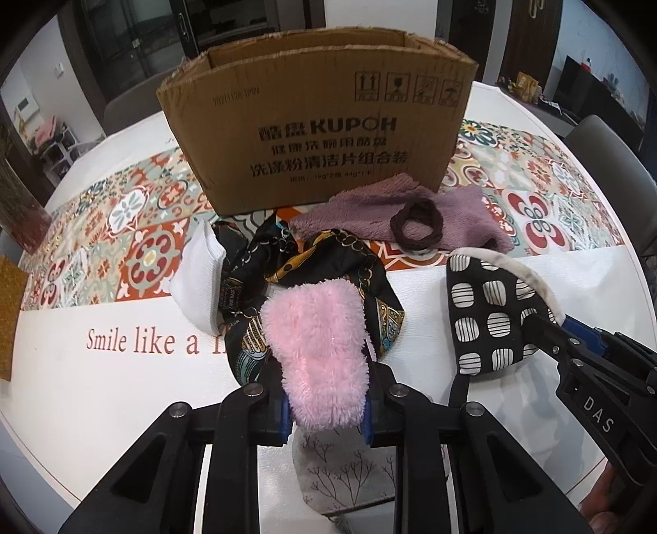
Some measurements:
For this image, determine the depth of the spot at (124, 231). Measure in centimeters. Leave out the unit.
25.9
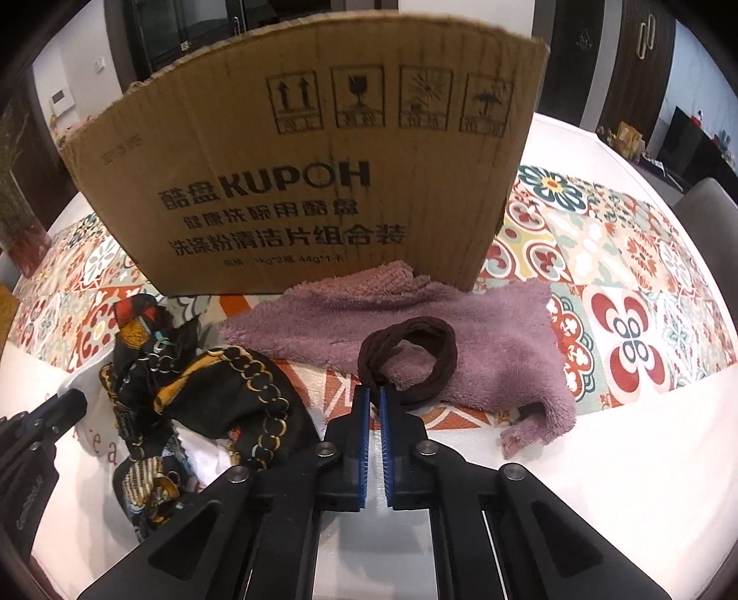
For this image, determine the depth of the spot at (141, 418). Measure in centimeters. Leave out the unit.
10.9
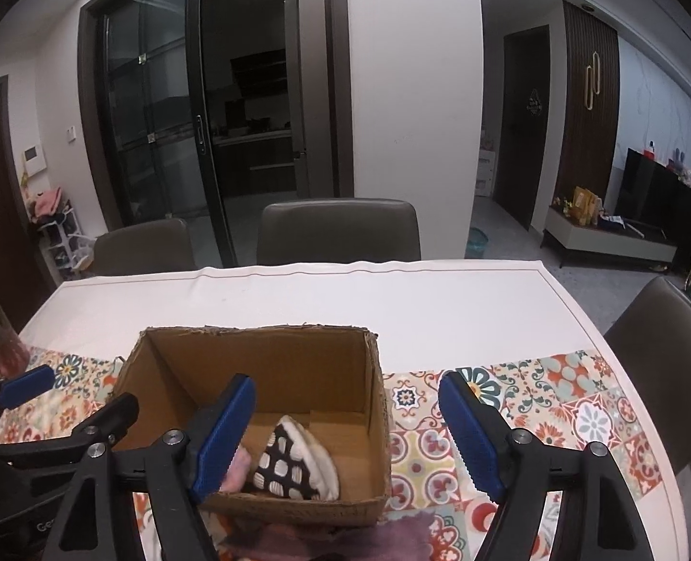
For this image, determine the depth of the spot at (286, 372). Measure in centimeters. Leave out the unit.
28.4
